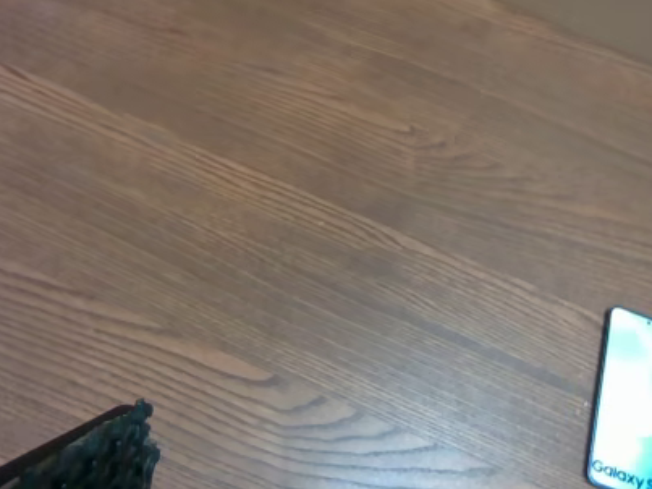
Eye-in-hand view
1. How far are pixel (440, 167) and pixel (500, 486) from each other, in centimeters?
29.3 cm
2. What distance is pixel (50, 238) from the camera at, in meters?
0.455 m
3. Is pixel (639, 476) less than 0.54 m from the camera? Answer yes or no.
Yes
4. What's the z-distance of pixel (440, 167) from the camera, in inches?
20.2 in
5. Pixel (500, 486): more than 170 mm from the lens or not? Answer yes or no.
Yes
